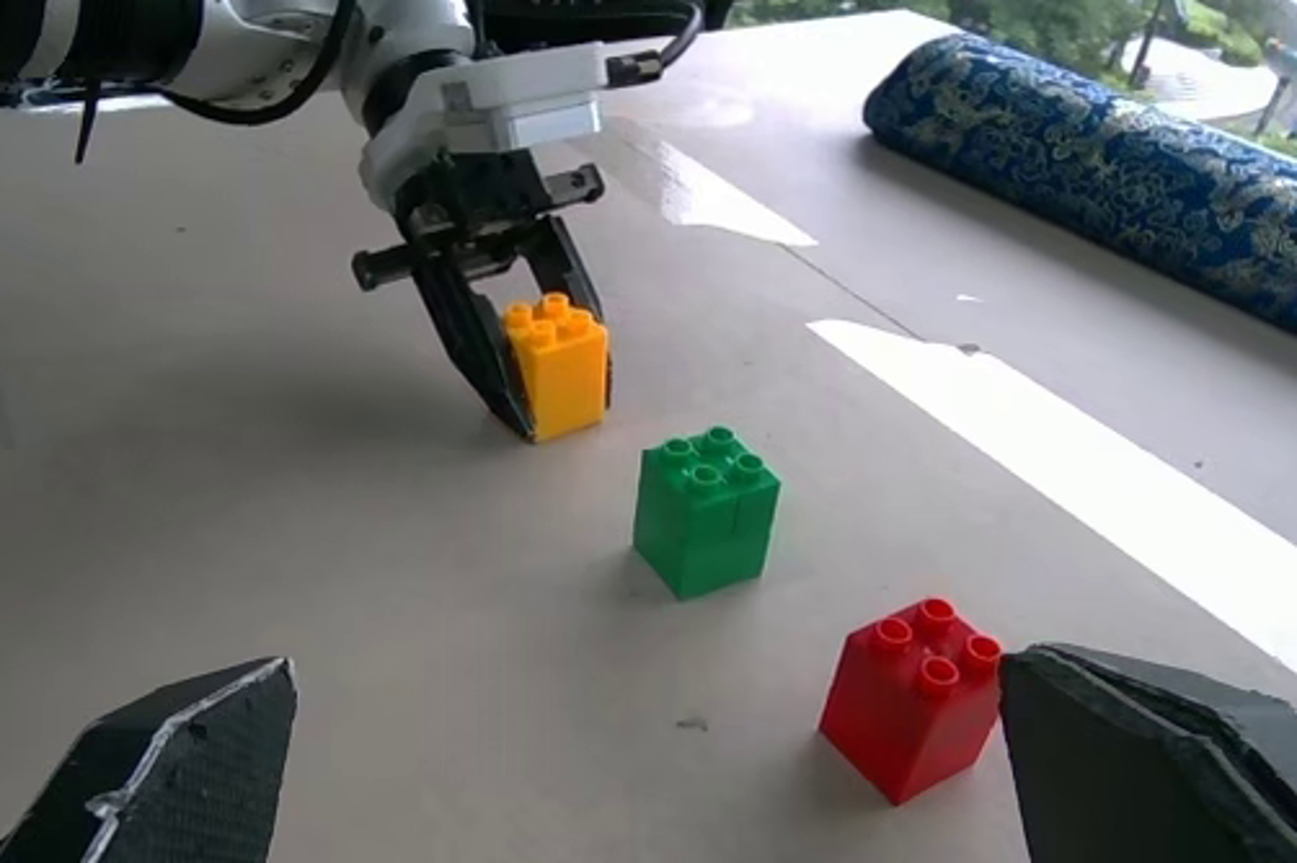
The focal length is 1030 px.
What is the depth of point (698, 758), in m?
0.268
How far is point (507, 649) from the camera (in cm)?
29.4
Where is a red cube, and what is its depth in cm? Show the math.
Position in the image: (913, 693)
Opposite edges: (849, 761), (979, 631)
Apparent span = sqrt((979 - 849)^2 + (761 - 631)^2) = 184 px
True span ≈ 4.7 cm
Distance from the camera = focal length * true span / apparent span = 1030 * 4.7 / 184 = 26.3 cm
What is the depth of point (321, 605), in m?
0.305
